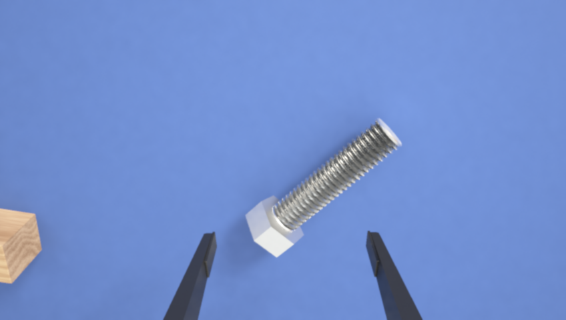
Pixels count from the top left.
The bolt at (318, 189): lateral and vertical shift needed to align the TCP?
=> right: 15 millimeters, up: 6 millimeters
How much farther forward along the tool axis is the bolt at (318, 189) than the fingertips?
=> 34 millimeters
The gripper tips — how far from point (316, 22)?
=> 107 millimeters
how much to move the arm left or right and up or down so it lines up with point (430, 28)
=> right: 69 millimeters, up: 87 millimeters
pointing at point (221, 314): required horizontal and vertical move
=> left: 53 millimeters, down: 127 millimeters
